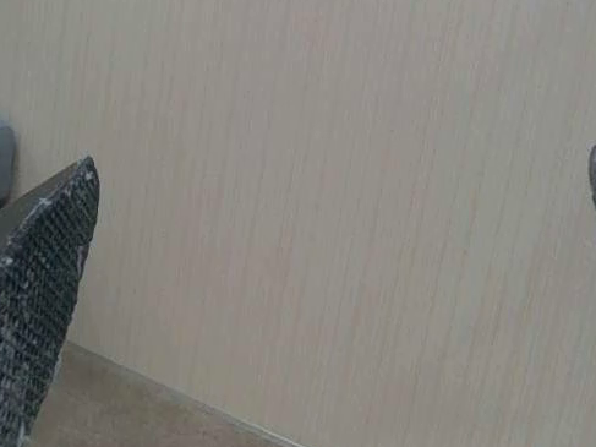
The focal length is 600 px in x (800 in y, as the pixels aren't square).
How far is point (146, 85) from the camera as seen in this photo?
0.948 metres

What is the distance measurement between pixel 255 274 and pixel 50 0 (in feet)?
1.554

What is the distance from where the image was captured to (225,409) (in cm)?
105.0

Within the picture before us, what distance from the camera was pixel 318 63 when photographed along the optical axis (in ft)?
2.858

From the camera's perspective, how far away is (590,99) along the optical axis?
0.795 metres

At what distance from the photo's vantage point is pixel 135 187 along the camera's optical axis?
99.5cm

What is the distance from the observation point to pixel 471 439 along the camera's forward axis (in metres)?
0.954

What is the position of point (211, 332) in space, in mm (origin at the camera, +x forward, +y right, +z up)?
(1023, -147, -138)

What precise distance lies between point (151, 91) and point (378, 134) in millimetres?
367

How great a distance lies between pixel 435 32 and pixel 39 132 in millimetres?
667

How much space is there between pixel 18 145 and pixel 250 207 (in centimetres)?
42.4

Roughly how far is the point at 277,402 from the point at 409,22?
0.515m

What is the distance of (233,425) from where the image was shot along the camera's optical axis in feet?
3.402

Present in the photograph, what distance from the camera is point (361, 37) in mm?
846

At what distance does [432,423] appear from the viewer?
963 mm

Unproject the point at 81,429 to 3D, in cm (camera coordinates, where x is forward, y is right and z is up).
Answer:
(92.6, -33.0, -23.4)

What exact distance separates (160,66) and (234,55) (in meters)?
0.125

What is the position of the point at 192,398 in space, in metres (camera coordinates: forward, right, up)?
(1.059, -0.183, -0.228)
